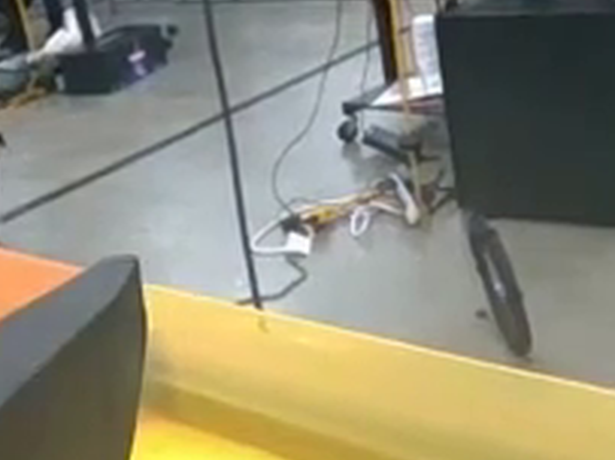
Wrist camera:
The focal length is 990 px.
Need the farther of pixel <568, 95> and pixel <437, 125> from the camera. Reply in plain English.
Of pixel <568, 95> and pixel <437, 125>, the one with the larger depth is pixel <437, 125>.
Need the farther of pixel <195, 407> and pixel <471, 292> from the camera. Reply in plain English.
Of pixel <195, 407> and pixel <471, 292>, the one with the larger depth is pixel <471, 292>.
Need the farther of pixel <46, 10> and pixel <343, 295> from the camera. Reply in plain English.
Of pixel <46, 10> and pixel <343, 295>, the one with the larger depth is pixel <46, 10>.
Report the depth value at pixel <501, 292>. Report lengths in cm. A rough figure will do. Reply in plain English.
From where the picture was taken, pixel <501, 292> is about 218cm away.
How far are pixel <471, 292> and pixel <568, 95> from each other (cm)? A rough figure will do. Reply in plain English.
distance from pixel <471, 292> to pixel <568, 95> is roughly 54cm
